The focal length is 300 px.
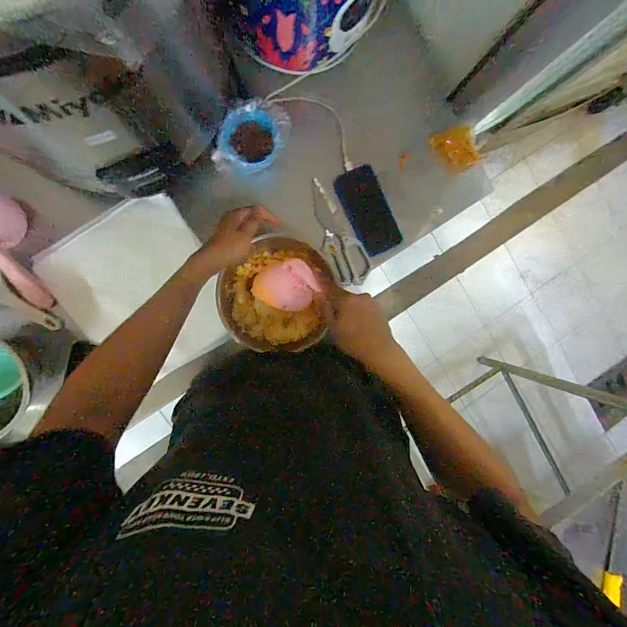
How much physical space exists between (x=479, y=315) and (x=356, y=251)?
1263 millimetres

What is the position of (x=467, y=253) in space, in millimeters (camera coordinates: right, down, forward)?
(796, -308, 1579)

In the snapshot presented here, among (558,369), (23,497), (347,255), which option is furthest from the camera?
(558,369)

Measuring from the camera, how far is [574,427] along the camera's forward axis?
5.842 feet

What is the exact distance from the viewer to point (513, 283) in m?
1.540

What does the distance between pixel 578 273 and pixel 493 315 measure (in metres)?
0.518

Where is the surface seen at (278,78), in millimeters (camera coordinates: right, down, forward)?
(-55, -371, 481)

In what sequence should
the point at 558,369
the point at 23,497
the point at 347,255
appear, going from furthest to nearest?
the point at 558,369 > the point at 347,255 > the point at 23,497

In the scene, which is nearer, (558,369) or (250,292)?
(250,292)

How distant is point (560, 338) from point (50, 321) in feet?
7.784

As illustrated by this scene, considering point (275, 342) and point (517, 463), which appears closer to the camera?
point (275, 342)

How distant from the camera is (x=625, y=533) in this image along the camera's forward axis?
715 mm

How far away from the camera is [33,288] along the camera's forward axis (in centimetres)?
51.0

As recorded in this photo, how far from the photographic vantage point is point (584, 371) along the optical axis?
183.9cm

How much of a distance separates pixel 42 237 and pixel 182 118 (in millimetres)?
335

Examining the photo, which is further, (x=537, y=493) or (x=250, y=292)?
(x=537, y=493)

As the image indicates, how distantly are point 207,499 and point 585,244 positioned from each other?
1.973 meters

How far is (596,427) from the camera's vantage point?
168.1 centimetres

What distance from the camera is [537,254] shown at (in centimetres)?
155.0

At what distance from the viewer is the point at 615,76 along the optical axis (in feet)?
4.224

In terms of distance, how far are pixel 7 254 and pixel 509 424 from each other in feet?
6.351

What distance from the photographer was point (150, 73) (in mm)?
403

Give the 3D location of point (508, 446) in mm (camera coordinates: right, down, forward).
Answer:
(997, 682, 1561)
